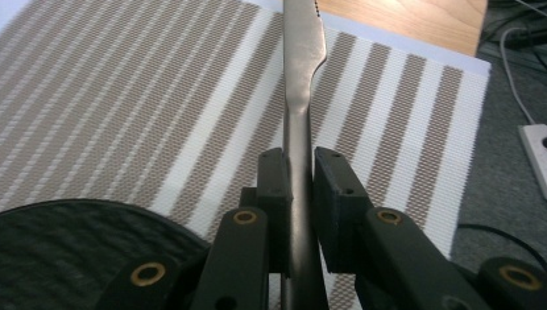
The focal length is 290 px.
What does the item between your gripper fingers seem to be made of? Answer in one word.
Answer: Metal
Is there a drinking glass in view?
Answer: No, there is no drinking glass in view.
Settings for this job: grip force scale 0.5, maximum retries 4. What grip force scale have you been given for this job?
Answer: The grip force scale is 0.5.
Hey, which is nearer the camera, the striped placemat at pixel (127, 96) or the power strip at pixel (537, 152)?
Answer: the striped placemat
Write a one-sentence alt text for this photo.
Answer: A robot's black gripper holds a silver knife above a striped mat, with a wooden surface and cables in the background.
In terms of depth, which comes first from the camera: the spot at (181, 122) or the spot at (522, 155)?
Answer: the spot at (181, 122)
Relative to the camera, is the spot at (261, 28) farther off than the spot at (100, 162)? Return a boolean.
Answer: true
